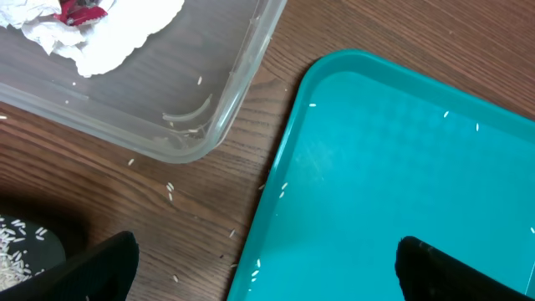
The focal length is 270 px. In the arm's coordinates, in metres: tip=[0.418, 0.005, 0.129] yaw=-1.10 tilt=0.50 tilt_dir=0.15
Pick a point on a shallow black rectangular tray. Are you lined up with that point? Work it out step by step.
Shallow black rectangular tray: pixel (34, 250)
Spot straight below the gripper: (240, 193)
Gap right in the image ≈ -0.152 m
Gap up in the image ≈ -0.038 m
Image right, in the arm's axes = (cos(yaw), sin(yaw)) = (cos(-1.10), sin(-1.10)) = (0.454, -0.891)
Image up, in the arm's axes = (-sin(yaw), cos(yaw)) = (0.891, 0.454)
Move = gap right · image right + gap up · image up = -0.152 · (0.454, -0.891) + (-0.038) · (0.891, 0.454) = (-0.103, 0.118) m
New position = tip + move = (0.418, 0.005) + (-0.103, 0.118) = (0.315, 0.123) m
Length of the move = √((-0.103)² + 0.118²) = 0.157 m
Lined up (within 0.02 m)? 0.157 ≥ 0.02, so no
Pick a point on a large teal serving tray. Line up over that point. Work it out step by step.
Large teal serving tray: pixel (401, 150)
Spot straight below the gripper: (240, 193)
Gap right in the image ≈ 0.148 m
Gap up in the image ≈ 0.038 m
Image right, in the arm's axes = (cos(yaw), sin(yaw)) = (cos(-1.10), sin(-1.10)) = (0.454, -0.891)
Image up, in the arm's axes = (-sin(yaw), cos(yaw)) = (0.891, 0.454)
Move = gap right · image right + gap up · image up = 0.148 · (0.454, -0.891) + 0.038 · (0.891, 0.454) = (0.101, -0.115) m
New position = tip + move = (0.418, 0.005) + (0.101, -0.115) = (0.519, -0.110) m
Length of the move = √(0.101² + (-0.115)²) = 0.153 m
Lined up before the move (within 0.02 m)? 0.153 ≥ 0.02, so no
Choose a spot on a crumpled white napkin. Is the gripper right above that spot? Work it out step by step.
Crumpled white napkin: pixel (125, 38)
Spot straight below the gripper: (240, 193)
Gap right in the image ≈ -0.086 m
Gap up in the image ≈ 0.118 m
Image right, in the arm's axes = (cos(yaw), sin(yaw)) = (cos(-1.10), sin(-1.10)) = (0.454, -0.891)
Image up, in the arm's axes = (-sin(yaw), cos(yaw)) = (0.891, 0.454)
Move = gap right · image right + gap up · image up = -0.086 · (0.454, -0.891) + 0.118 · (0.891, 0.454) = (0.066, 0.130) m
New position = tip + move = (0.418, 0.005) + (0.066, 0.130) = (0.484, 0.135) m
Length of the move = √(0.066² + 0.130²) = 0.146 m
Lined up (within 0.02 m)? 0.146 ≥ 0.02, so no
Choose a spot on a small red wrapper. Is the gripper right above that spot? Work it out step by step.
Small red wrapper: pixel (79, 12)
Spot straight below the gripper: (240, 193)
Gap right in the image ≈ -0.112 m
Gap up in the image ≈ 0.129 m
Image right, in the arm's axes = (cos(yaw), sin(yaw)) = (cos(-1.10), sin(-1.10)) = (0.454, -0.891)
Image up, in the arm's axes = (-sin(yaw), cos(yaw)) = (0.891, 0.454)
Move = gap right · image right + gap up · image up = -0.112 · (0.454, -0.891) + 0.129 · (0.891, 0.454) = (0.064, 0.158) m
New position = tip + move = (0.418, 0.005) + (0.064, 0.158) = (0.482, 0.163) m
Length of the move = √(0.064² + 0.158²) = 0.170 m
Lined up (within 0.02 m)? 0.170 ≥ 0.02, so no
